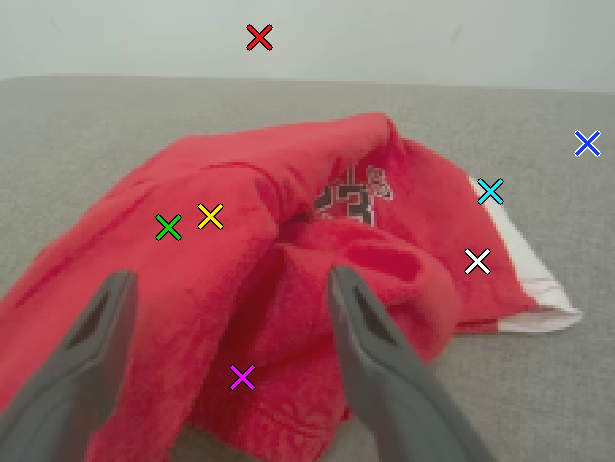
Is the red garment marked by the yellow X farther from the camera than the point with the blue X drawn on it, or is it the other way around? The point with the blue X drawn on it.
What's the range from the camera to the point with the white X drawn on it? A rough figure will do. About 20 cm.
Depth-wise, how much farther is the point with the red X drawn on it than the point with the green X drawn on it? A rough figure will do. About 46 cm.
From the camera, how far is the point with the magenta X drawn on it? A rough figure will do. About 16 cm.
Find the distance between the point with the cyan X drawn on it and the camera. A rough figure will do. About 26 cm.
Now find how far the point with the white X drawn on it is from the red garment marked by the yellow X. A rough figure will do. About 11 cm.
